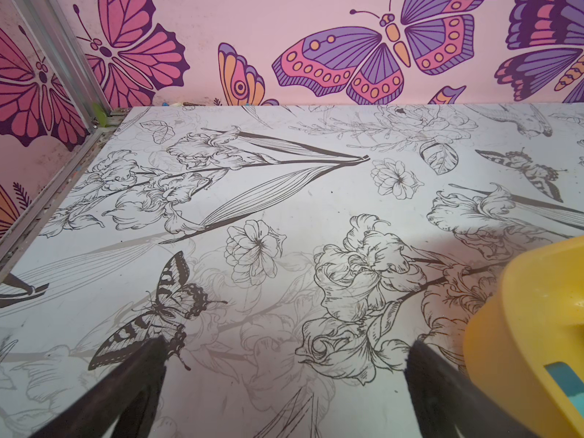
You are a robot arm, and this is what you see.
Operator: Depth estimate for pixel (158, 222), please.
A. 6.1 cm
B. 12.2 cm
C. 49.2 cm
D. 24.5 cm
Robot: D.
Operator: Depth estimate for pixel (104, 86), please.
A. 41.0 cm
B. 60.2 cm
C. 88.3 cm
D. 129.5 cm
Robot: A.
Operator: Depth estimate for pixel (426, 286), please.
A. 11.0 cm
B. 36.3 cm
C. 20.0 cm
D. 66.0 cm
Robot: C.
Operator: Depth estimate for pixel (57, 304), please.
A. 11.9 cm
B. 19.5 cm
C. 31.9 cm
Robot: B.
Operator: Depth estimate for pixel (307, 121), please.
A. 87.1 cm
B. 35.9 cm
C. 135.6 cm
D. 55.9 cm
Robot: B.
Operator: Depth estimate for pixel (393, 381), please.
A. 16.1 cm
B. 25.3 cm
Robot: A.
